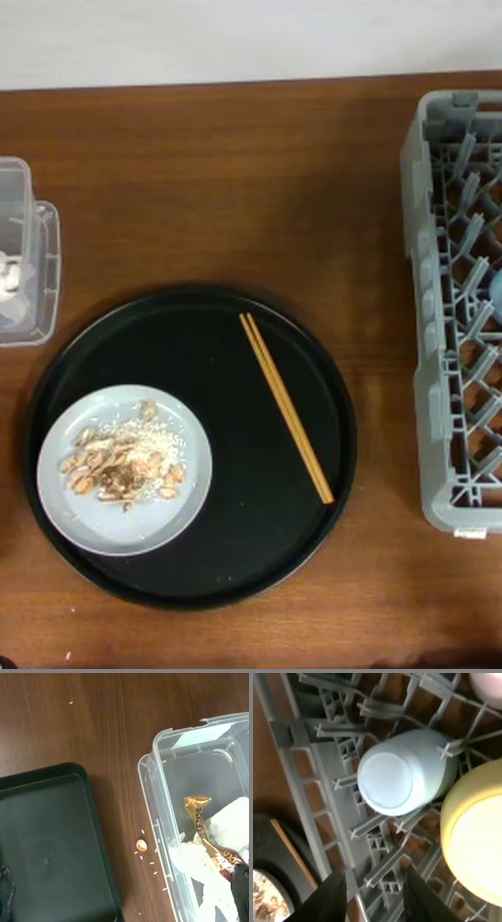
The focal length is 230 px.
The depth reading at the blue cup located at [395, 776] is 17 centimetres.
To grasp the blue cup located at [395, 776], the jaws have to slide right.
